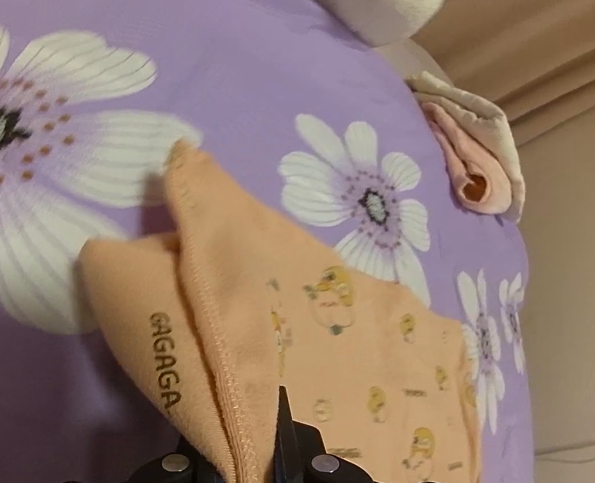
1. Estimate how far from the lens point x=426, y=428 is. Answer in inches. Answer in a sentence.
Relative to the camera, point x=426, y=428 sits at a depth of 9.2 inches.
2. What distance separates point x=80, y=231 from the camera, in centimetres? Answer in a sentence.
From the viewpoint of this photo, point x=80, y=231 is 13.3 centimetres away.
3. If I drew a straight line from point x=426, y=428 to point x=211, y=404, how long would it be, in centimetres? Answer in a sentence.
Taking depth into account, point x=426, y=428 and point x=211, y=404 are 22.1 centimetres apart.
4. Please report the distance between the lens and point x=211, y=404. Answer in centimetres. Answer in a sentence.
The z-distance from the camera to point x=211, y=404 is 8.4 centimetres.
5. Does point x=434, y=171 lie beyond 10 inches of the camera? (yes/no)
Yes
